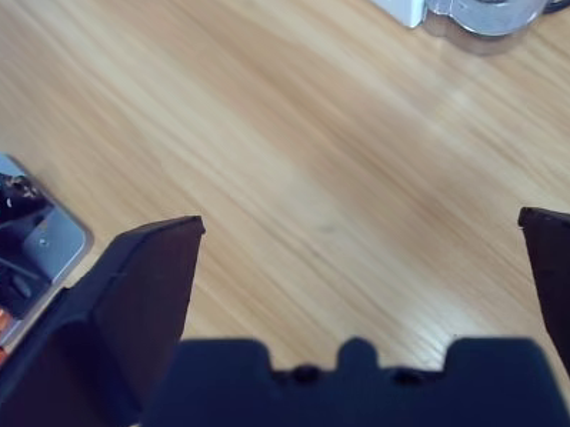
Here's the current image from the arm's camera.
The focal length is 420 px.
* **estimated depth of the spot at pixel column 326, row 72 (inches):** 12.7
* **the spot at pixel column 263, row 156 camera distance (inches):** 12.8
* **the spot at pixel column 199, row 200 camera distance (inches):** 13.0
